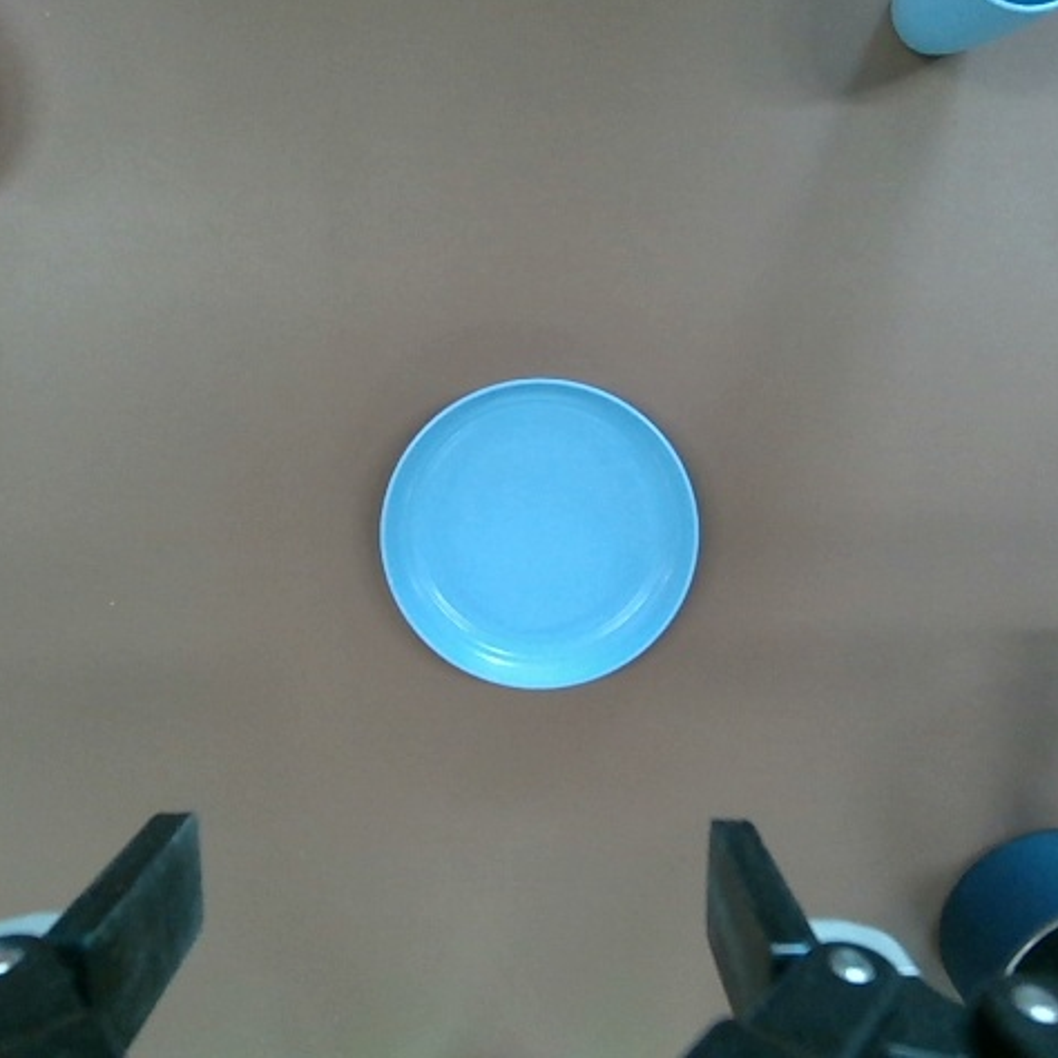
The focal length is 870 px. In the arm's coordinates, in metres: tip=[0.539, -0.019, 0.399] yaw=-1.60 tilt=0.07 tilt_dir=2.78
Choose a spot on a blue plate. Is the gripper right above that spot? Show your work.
Blue plate: pixel (539, 534)
Where the gripper would land: (510, 506)
Gap right in the picture ~ 0.019 m
Gap up in the picture ~ -0.017 m
Picture right, in the arm's axes = (cos(yaw), sin(yaw)) = (cos(-1.60), sin(-1.60)) = (-0.029, -1.000)
Picture up, in the arm's axes = (-sin(yaw), cos(yaw)) = (1.000, -0.029)
Move = gap right * picture right + gap up * picture up = 0.019 * (-0.029, -1.000) + (-0.017) * (1.000, -0.029) = (-0.018, -0.019) m
New position = tip + move = (0.539, -0.019) + (-0.018, -0.019) = (0.521, -0.038) m
Distance to move = sqrt((-0.018)**2 + (-0.019)**2) = 0.026 m
Lined up (within 0.02 m)? 0.026 >= 0.02, so no
